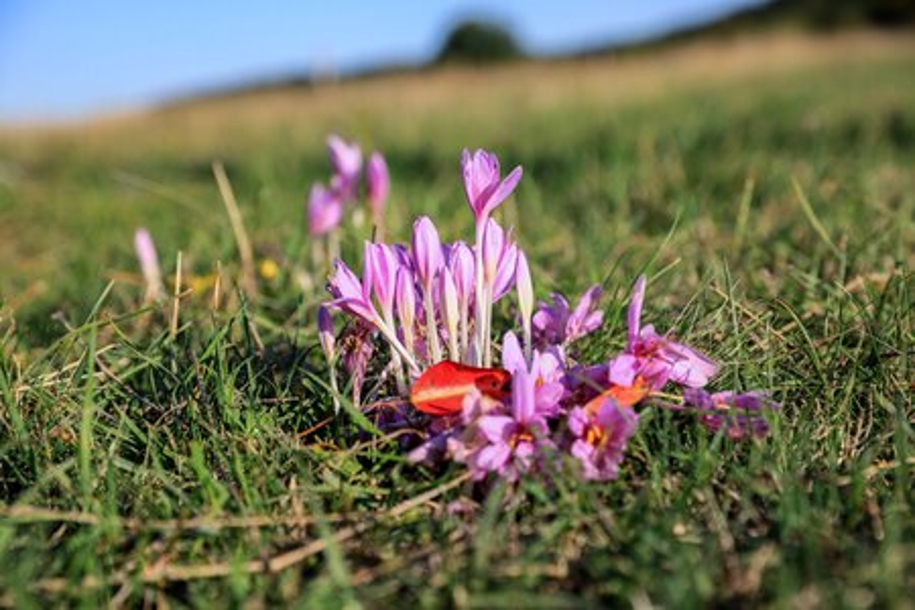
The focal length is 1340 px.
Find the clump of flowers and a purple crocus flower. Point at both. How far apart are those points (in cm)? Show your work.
Clump of flowers: at (531, 369), depth ≈ 75.0 cm
Purple crocus flower: at (511, 436), depth ≈ 72.7 cm
Difference across the image ≈ 3.7 cm
Depth difference = 75.0 − 72.7 = 2.3 cm
Straight-line distance = √(difference across the image² + depth difference²) = √(3.7² + 2.3²) = 4.4 cm
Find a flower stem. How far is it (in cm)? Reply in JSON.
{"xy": [432, 326], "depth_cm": 76.7}
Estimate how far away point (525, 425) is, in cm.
72.1
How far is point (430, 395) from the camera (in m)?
0.734
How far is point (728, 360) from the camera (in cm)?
83.6
